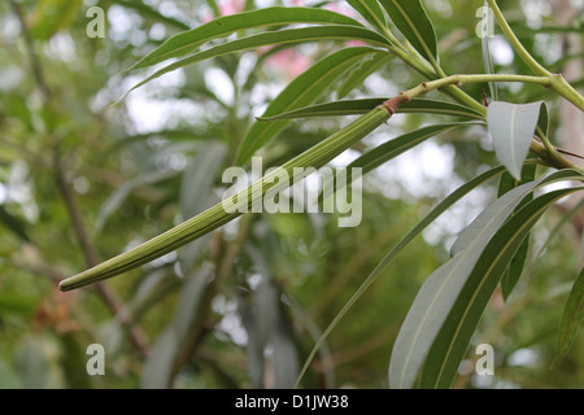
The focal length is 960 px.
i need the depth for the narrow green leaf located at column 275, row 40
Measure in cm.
42.5
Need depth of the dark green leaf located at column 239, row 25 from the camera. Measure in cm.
42.5
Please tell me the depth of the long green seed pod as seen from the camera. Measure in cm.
35.8
